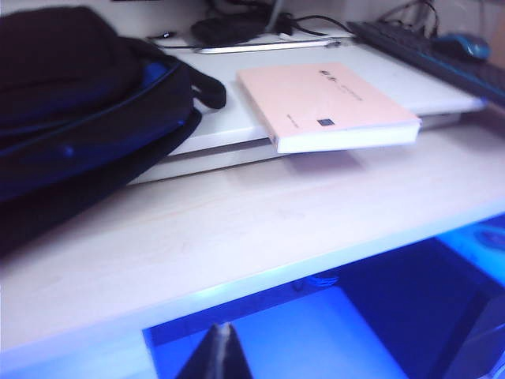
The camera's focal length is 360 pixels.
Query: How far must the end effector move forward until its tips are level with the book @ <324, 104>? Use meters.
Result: Roughly 0.338 m ahead of the tips.
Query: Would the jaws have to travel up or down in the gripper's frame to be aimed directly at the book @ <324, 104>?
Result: Shift down.
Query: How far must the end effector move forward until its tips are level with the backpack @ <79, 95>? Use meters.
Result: Roughly 0.213 m ahead of the tips.
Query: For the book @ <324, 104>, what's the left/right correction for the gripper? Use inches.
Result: I'd say 3.2 in to the right.
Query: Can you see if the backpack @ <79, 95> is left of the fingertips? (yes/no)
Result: Yes
